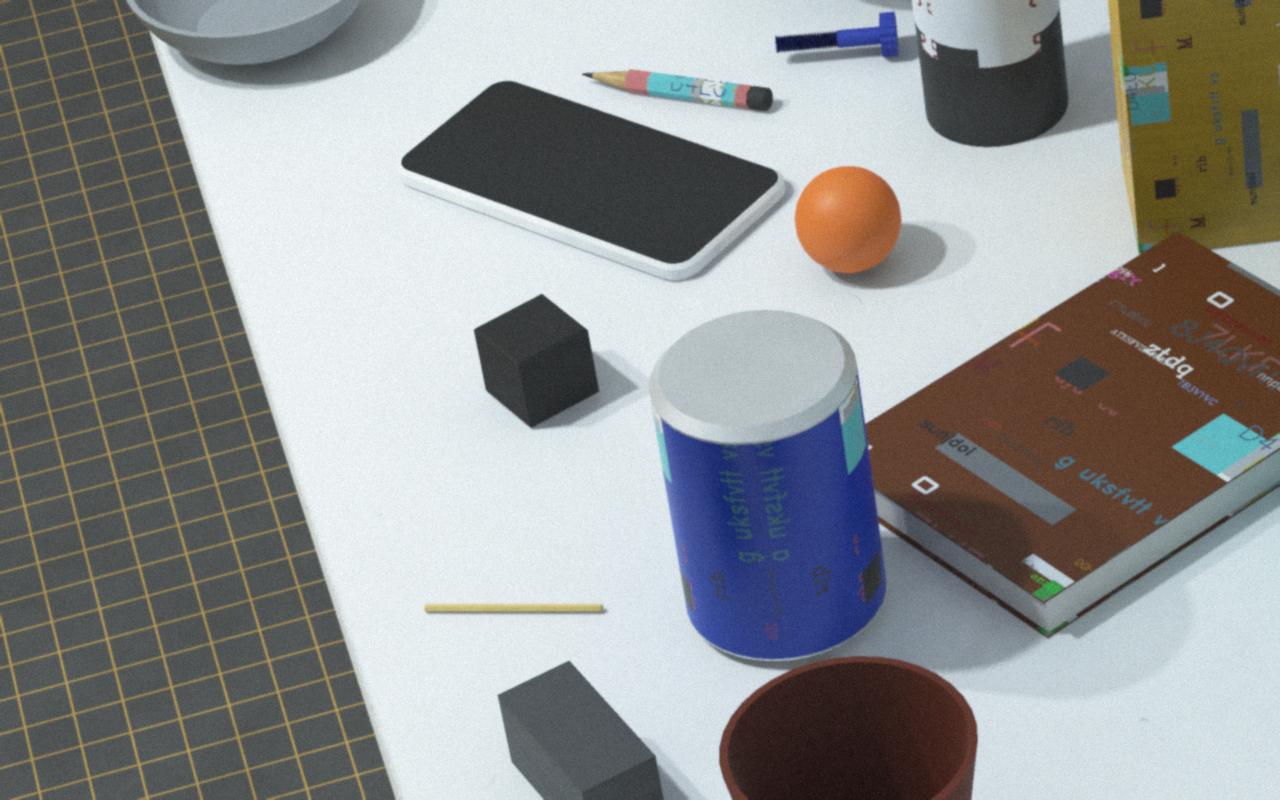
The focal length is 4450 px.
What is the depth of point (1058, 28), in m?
1.825
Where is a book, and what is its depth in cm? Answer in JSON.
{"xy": [1092, 436], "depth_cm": 165.4}
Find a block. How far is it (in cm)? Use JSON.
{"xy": [575, 741], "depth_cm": 154.0}
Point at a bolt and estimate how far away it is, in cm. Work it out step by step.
Location: (847, 38)
Opposite edges: (775, 44), (897, 33)
Apparent size = sqrt((897 - 775)**2 + (44 - 33)**2) = 122 px
Real size ~ 5.3 cm
Depth = focal length * real size / apparent size = 4450 * 5.3 / 122 = 193.3 cm
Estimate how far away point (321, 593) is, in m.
2.924
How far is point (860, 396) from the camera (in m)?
1.569
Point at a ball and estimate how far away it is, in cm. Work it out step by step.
Location: (848, 219)
Opposite edges: (810, 181), (885, 256)
Apparent size = sqrt((885 - 810)**2 + (256 - 181)**2) = 106 px
Real size ~ 4.2 cm
Depth = focal length * real size / apparent size = 4450 * 4.2 / 106 = 176.3 cm
